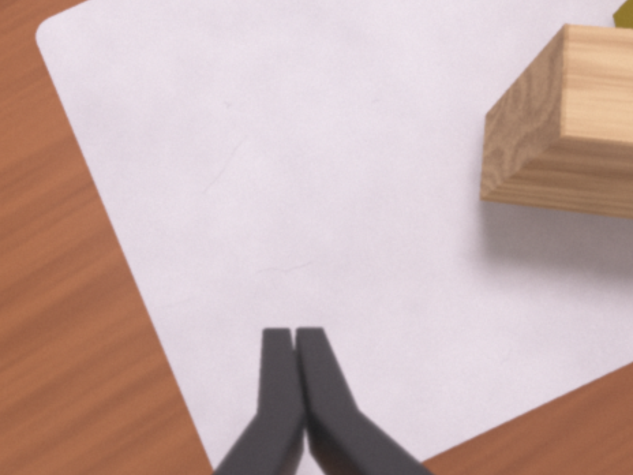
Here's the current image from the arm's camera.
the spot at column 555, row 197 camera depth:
167 millimeters
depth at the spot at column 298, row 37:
188 millimeters
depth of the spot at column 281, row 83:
182 millimeters
